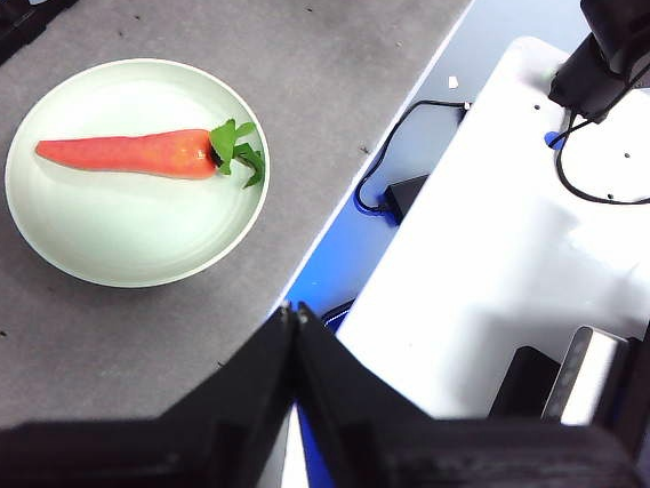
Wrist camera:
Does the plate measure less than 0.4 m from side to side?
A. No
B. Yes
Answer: B
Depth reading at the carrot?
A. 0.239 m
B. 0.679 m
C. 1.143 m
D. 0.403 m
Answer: D
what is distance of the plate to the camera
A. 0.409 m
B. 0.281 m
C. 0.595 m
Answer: A
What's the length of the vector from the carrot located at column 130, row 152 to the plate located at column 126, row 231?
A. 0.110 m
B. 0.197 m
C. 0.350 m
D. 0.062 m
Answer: D
